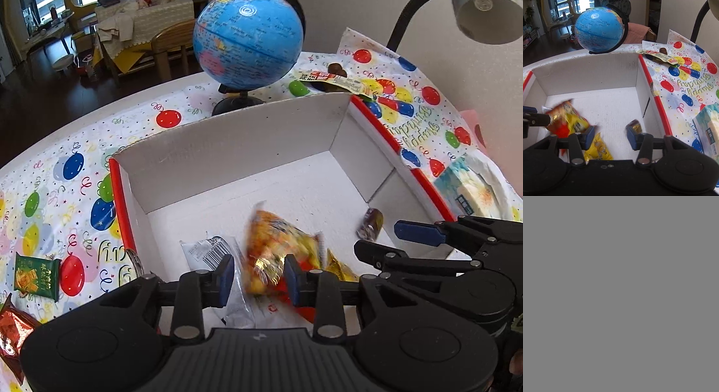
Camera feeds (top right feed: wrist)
Question: Say which is nearer to the lens: the yellow cartoon-printed packet at (x=598, y=150) or the spot at pixel (x=659, y=114).
Answer: the spot at pixel (x=659, y=114)

Question: how far is it the spot at pixel (x=541, y=104) to the yellow cartoon-printed packet at (x=598, y=150)
Answer: 21.2 centimeters

Question: What's the distance from my viewpoint to the spot at pixel (x=593, y=24)?
Answer: 21.6 centimeters

Question: what depth is the spot at pixel (x=642, y=15) at
Answer: 156.3 centimeters

Question: How far does the camera sit from the spot at pixel (x=578, y=14)?
Answer: 312.5 centimeters

